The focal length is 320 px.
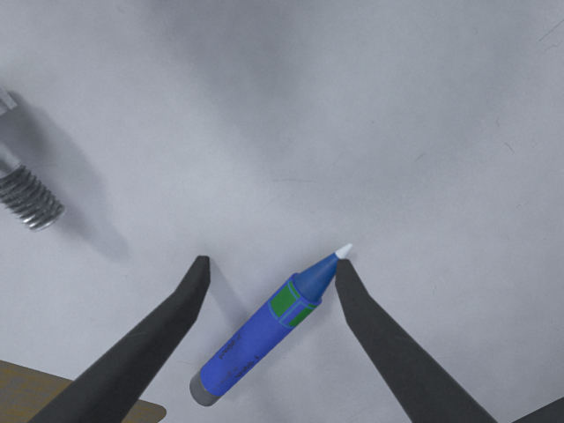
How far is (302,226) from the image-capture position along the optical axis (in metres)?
0.139

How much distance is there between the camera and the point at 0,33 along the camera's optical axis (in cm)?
8.4

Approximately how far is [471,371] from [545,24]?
240 mm

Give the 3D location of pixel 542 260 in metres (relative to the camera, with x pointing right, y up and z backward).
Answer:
(0.152, -0.029, -0.189)

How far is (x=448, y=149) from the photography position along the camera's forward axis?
5.23 inches

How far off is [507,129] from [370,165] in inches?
2.35

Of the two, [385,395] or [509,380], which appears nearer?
[385,395]

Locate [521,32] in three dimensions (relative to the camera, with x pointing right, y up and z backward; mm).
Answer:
(83, 62, -112)

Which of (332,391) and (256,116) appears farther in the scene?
(332,391)

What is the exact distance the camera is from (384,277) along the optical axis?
16.8 cm

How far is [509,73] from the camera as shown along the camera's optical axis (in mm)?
120

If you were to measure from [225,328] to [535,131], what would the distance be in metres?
0.167

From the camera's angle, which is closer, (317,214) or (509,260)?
(317,214)

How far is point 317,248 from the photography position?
14.8 centimetres

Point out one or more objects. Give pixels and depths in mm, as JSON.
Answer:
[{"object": "marker", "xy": [264, 330], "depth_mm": 147}]

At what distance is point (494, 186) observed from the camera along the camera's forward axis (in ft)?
0.490

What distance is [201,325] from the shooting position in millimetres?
160

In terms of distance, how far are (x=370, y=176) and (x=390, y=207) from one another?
2.1cm
